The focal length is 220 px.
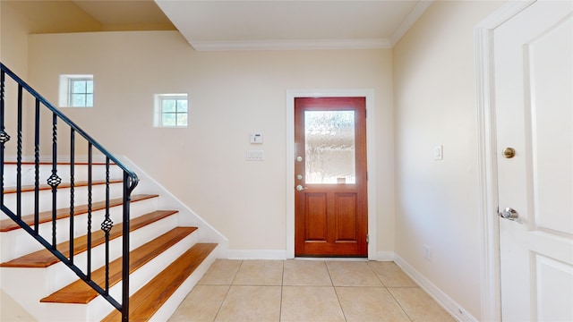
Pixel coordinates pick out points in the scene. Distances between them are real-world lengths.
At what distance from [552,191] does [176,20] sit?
3.21 m

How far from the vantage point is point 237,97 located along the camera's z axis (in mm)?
2758

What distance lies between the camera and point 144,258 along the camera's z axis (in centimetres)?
179

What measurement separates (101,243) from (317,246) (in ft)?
6.83

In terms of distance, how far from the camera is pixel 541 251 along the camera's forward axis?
115 centimetres

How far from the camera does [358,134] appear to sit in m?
2.73

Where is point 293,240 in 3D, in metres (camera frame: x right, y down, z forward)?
(0.08, 0.96, 2.69)

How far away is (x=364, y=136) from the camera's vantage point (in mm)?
2717

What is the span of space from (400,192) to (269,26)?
2.37 m

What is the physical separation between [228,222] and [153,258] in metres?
0.99

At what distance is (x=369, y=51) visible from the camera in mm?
2719

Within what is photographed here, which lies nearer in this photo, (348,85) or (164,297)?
(164,297)

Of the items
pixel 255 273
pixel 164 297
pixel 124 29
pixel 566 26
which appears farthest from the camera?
pixel 124 29

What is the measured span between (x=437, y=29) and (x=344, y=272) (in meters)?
2.45

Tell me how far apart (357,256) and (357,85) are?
209cm

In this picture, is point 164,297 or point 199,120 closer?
point 164,297

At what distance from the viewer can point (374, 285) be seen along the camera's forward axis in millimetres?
2104

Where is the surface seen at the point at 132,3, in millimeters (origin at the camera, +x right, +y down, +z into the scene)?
(-2027, -2086, 2922)

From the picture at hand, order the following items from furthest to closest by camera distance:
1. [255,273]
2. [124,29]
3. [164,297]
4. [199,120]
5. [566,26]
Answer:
[124,29] > [199,120] > [255,273] > [164,297] > [566,26]

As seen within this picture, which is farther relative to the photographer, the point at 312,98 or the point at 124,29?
the point at 124,29

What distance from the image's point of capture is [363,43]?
8.79 ft

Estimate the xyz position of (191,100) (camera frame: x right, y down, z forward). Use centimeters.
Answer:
(-119, -76, 277)

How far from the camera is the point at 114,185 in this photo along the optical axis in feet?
7.69
